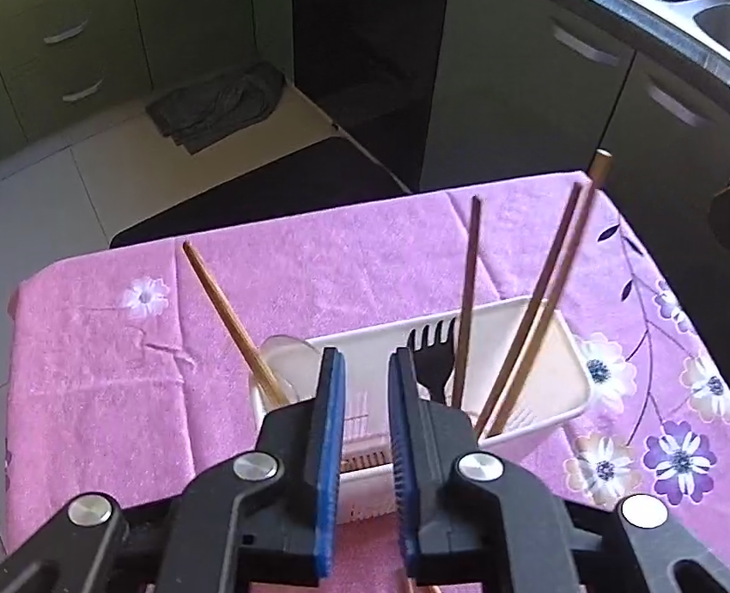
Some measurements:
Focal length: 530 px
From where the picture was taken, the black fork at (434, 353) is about 0.26m away.
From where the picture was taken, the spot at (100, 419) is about 0.36m away.
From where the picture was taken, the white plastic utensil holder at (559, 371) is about 0.23m away.
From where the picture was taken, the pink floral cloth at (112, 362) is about 0.39m away.
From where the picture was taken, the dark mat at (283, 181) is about 1.50m away.
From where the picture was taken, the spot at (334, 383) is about 0.11m away.
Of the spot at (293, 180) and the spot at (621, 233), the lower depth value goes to the spot at (621, 233).
